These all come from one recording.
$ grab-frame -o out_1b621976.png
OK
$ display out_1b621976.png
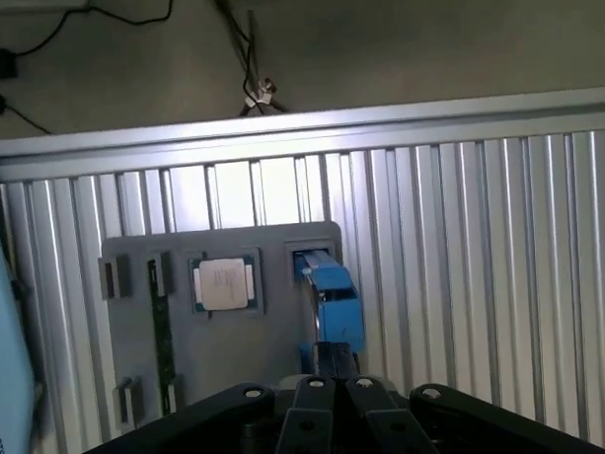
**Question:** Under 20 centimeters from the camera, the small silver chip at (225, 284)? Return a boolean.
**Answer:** false

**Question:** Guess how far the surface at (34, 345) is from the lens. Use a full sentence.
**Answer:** The range from the camera to the surface at (34, 345) is 33.7 centimeters.

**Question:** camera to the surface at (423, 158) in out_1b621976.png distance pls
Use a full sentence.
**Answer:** The surface at (423, 158) in out_1b621976.png appears at a camera distance of 34.2 centimeters.

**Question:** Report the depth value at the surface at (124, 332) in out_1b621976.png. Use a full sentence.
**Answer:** Relative to the camera, the surface at (124, 332) in out_1b621976.png sits at a depth of 33.1 centimeters.

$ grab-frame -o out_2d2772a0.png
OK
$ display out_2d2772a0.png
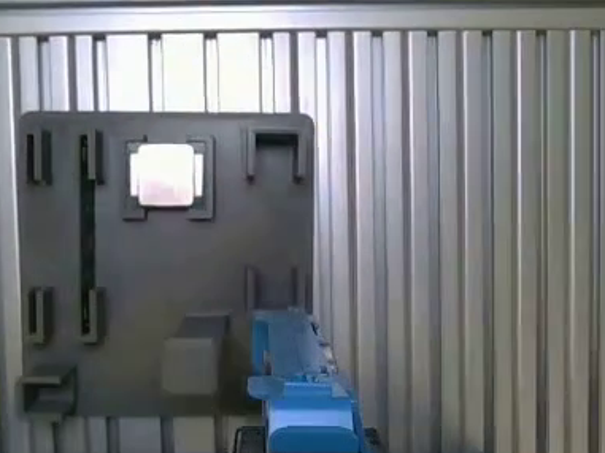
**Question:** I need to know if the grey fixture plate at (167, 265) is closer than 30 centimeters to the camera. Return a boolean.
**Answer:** false

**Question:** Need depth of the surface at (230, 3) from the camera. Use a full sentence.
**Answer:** In camera coordinates, the surface at (230, 3) has a depth of 45.0 centimeters.

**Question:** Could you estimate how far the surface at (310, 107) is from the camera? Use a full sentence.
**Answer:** The surface at (310, 107) lies at roughly 45.2 centimeters from the camera.

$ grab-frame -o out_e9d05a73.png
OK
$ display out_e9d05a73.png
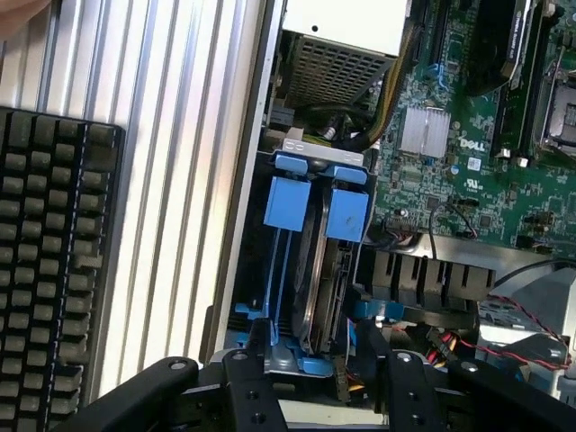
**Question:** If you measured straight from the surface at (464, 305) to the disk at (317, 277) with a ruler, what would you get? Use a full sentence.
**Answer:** A string stretched from the surface at (464, 305) to the disk at (317, 277) would measure 14.0 centimeters.

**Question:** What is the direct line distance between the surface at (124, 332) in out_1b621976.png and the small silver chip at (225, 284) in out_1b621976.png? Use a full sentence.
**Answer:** The 3D distance between the surface at (124, 332) in out_1b621976.png and the small silver chip at (225, 284) in out_1b621976.png comes to 10.2 centimeters.

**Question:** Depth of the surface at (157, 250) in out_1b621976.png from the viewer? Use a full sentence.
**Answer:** The photo places the surface at (157, 250) in out_1b621976.png at a depth of 32.8 centimeters.

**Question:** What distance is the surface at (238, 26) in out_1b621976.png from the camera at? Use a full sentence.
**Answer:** The estimated depth of the surface at (238, 26) in out_1b621976.png from the camera is 114.5 centimeters.

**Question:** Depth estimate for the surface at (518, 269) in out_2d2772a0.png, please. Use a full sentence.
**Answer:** The z-distance from the camera to the surface at (518, 269) in out_2d2772a0.png is 46.6 centimeters.

